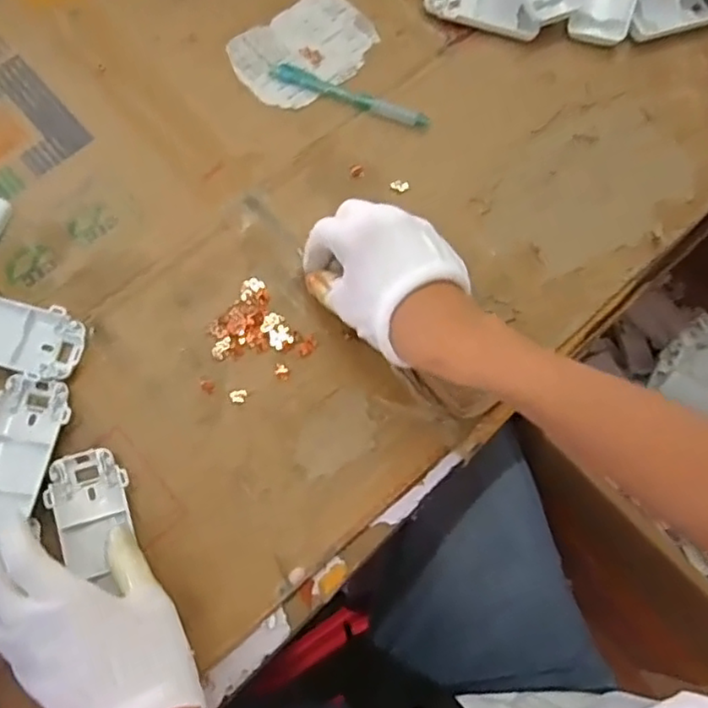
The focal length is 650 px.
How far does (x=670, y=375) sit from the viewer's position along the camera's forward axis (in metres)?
0.84

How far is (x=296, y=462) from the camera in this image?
43.3 centimetres

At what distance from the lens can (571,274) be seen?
51.4cm

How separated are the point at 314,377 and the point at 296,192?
0.470ft

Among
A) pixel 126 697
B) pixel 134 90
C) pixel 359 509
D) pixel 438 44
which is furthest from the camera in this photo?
pixel 438 44

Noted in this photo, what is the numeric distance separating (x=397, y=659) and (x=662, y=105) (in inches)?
19.73

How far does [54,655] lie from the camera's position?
31.7 centimetres

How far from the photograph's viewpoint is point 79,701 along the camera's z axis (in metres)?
0.32

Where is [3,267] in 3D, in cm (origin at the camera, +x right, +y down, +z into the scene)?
(-25.0, -6.1, 43.3)

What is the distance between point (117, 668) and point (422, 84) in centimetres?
46.0

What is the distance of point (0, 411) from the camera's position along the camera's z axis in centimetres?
39.6

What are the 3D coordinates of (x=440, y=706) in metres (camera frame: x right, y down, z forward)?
(0.060, 0.258, 0.475)

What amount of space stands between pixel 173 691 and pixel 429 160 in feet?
1.32

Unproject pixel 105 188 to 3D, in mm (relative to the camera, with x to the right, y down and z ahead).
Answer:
(-186, -122, 463)

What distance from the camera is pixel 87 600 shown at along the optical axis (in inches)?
12.77

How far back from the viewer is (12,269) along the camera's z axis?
43.4cm

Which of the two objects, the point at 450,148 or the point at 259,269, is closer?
the point at 259,269

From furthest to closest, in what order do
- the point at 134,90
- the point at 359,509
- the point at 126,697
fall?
the point at 134,90, the point at 359,509, the point at 126,697

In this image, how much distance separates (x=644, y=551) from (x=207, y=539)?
1.279 feet

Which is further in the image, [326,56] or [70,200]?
[326,56]

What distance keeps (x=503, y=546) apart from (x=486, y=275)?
0.23 metres

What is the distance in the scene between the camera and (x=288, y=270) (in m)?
0.47
